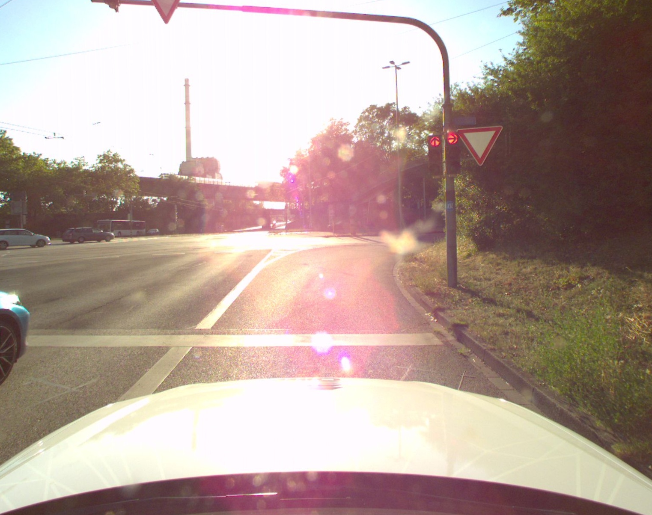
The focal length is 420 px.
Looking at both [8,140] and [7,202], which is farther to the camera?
[8,140]

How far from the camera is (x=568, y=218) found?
340 inches

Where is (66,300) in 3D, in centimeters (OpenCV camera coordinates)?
(-517, 83, 802)

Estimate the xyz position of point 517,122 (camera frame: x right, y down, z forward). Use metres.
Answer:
(4.14, -2.94, 9.12)

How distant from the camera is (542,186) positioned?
9377mm

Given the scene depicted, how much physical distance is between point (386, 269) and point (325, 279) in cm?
272

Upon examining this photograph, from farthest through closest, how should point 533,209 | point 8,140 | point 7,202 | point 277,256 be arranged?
point 8,140
point 7,202
point 277,256
point 533,209

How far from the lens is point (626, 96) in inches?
316

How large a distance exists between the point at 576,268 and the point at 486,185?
3809mm

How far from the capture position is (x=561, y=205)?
8.48 m

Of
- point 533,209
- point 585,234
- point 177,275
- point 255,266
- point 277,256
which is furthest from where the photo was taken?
point 277,256

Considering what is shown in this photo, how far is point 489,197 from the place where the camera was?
36.2 feet

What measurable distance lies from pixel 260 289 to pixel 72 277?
6.42 metres

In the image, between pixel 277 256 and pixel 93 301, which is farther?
pixel 277 256

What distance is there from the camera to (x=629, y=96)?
8337 millimetres

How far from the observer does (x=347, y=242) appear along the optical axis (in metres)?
25.6

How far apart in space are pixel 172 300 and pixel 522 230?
30.1ft

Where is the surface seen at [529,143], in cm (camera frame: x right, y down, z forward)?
(462, -260, 965)

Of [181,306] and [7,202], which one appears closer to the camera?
[181,306]

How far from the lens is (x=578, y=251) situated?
8565mm

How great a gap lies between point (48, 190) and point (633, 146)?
7204cm

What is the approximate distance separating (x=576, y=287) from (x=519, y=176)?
373 cm

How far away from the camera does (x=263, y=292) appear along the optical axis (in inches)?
344
